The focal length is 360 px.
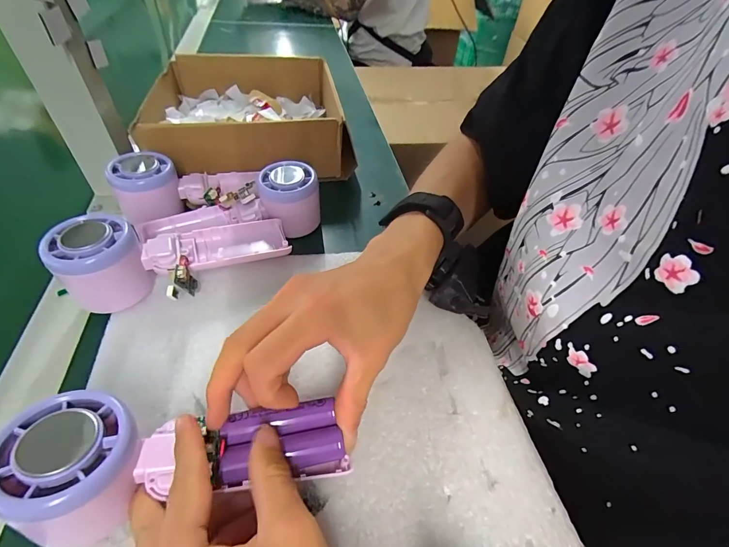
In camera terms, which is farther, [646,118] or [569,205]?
[569,205]

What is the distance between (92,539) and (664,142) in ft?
1.10

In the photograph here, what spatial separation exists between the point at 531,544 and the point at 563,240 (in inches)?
6.70

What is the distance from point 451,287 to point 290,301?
13.3 cm

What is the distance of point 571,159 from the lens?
0.21 metres

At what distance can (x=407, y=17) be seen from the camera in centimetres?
108.0

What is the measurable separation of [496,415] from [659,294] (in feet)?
0.40

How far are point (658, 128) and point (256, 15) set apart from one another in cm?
98.0

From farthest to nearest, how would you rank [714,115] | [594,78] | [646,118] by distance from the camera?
[594,78] > [646,118] > [714,115]

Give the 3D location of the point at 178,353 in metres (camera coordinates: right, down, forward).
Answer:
(-0.133, 0.057, 0.260)

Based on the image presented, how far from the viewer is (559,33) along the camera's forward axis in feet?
0.76

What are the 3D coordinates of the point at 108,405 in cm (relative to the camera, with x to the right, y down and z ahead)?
(-12.9, 6.6, 18.3)

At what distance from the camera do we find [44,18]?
0.862ft

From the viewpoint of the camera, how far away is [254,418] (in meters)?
0.21

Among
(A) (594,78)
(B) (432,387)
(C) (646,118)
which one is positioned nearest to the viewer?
(C) (646,118)

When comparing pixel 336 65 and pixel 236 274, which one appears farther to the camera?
pixel 336 65

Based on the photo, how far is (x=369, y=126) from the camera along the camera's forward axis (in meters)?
0.53

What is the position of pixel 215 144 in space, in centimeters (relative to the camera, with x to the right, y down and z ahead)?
(-15.0, -12.9, 36.4)

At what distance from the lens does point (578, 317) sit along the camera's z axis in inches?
8.17

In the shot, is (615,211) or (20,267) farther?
(20,267)

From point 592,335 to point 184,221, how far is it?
335 millimetres

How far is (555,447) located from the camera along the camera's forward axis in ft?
0.72

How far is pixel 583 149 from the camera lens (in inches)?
8.25
